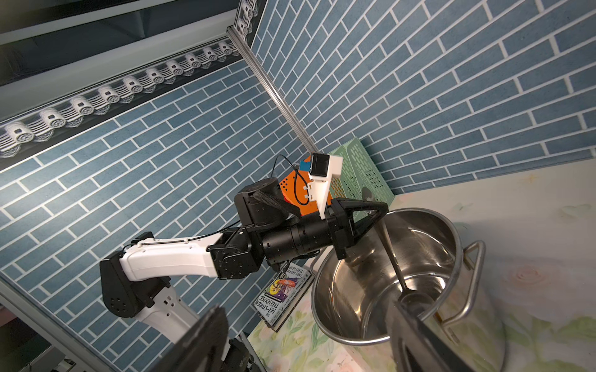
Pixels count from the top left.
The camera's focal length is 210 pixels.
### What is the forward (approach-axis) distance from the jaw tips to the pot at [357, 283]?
27.7 cm

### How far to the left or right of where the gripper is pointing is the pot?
right 12.4 cm

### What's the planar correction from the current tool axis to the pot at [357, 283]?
right 12.4 cm, then down 29.5 cm

